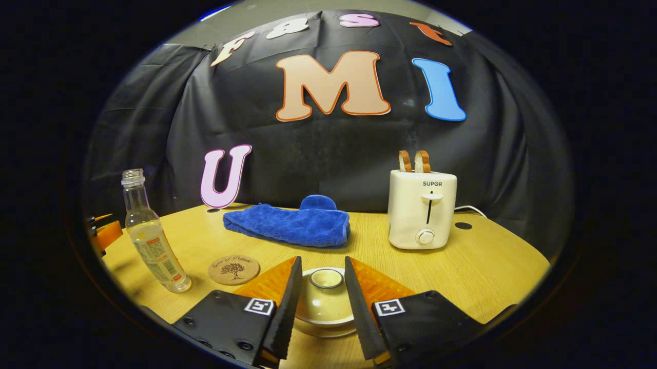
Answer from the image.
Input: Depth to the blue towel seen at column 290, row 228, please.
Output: 35.7 centimeters
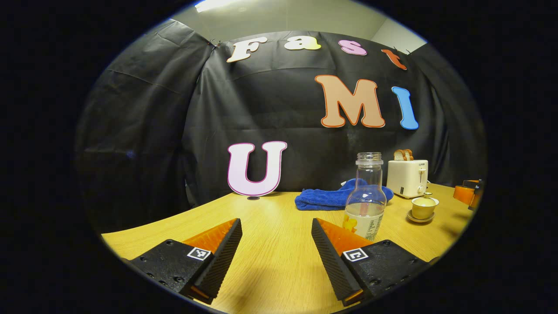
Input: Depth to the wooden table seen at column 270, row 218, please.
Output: 38.5 centimeters
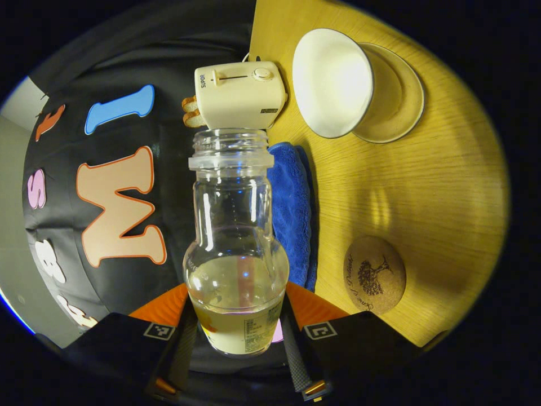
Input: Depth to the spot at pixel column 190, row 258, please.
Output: 8.8 centimeters
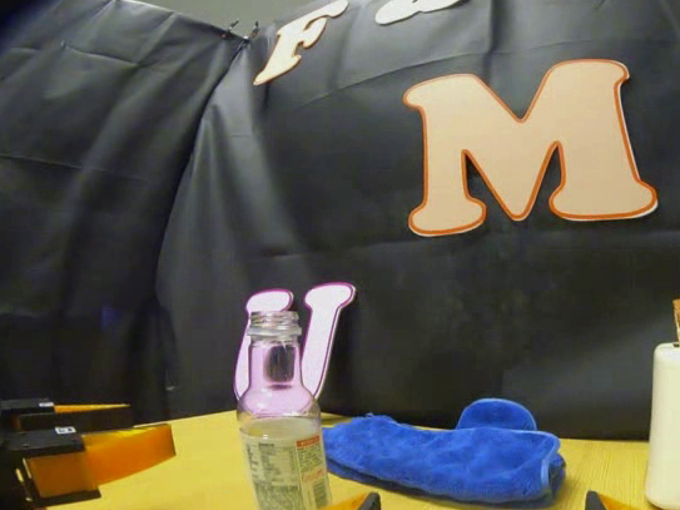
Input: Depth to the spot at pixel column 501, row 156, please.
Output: 58.9 centimeters
